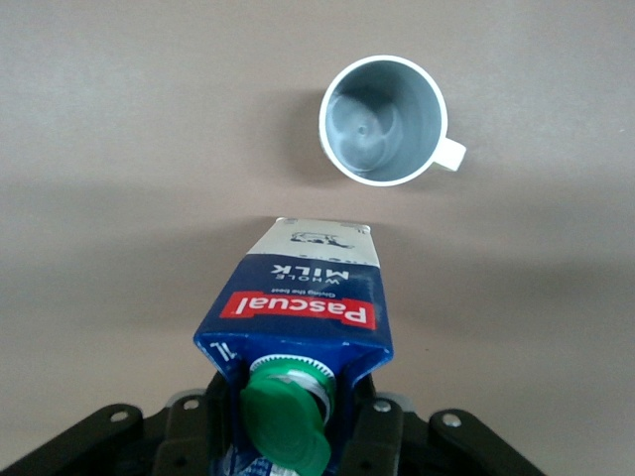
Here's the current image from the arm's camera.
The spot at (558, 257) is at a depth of 37.3 centimeters.
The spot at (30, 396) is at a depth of 38.4 centimeters.
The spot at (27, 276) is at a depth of 35.7 centimeters.
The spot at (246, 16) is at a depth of 31.6 centimeters.
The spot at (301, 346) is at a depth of 12.8 centimeters.
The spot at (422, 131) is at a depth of 28.6 centimeters.
